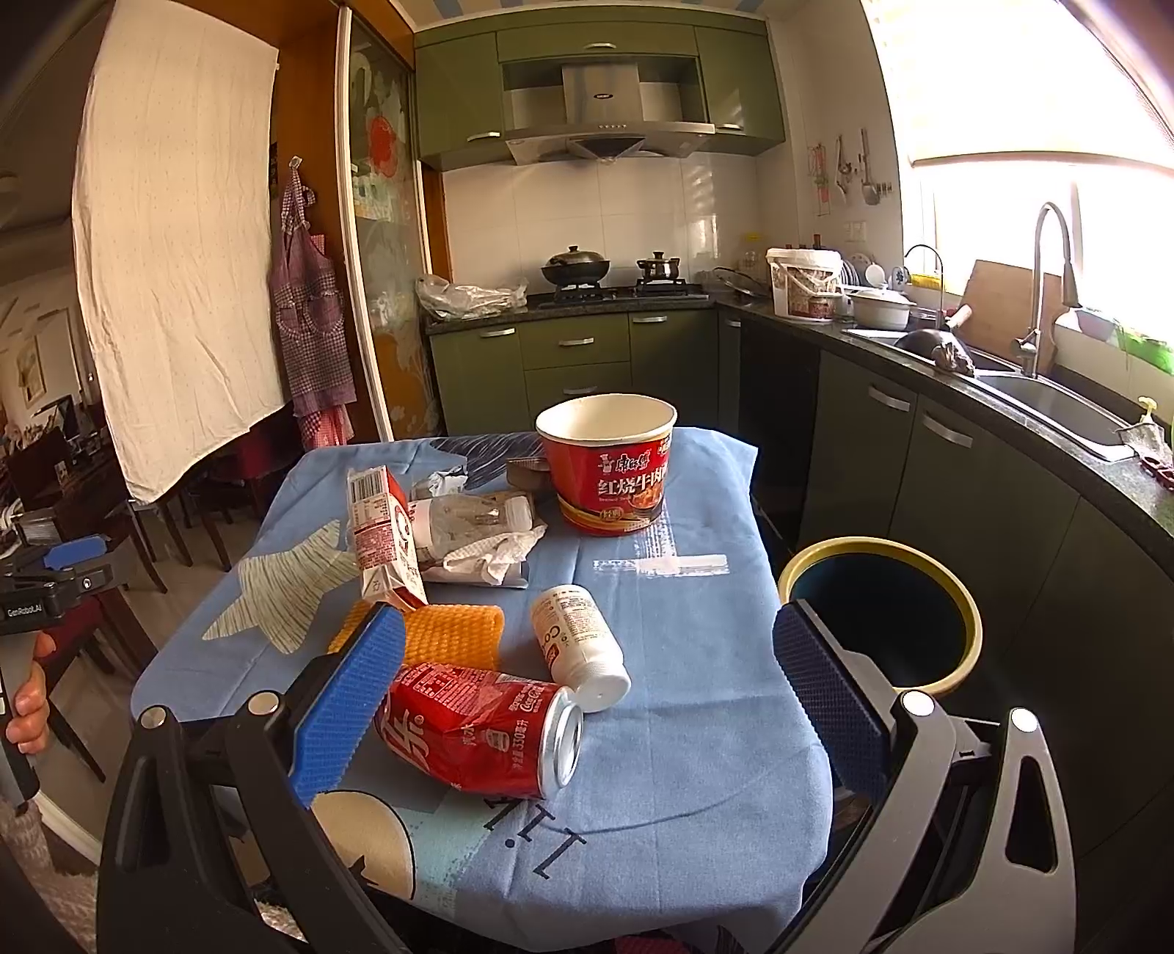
1. Quick one: is the white bottle under 18 mm wide? (Y/N)
N.
2. Please identify which of the crumpled tissue and the yellow-rimmed bin is nearest the camera.
The crumpled tissue.
3. farther from camera: the crushed red cola can or the red-and-white carton?
The red-and-white carton.
4. How wide must the gripper open to fit around the red noodle bowl? No need to be exact.
Approx. 110 mm.
5. Who is nearer to the camera, the white bottle or the red noodle bowl?
The white bottle.
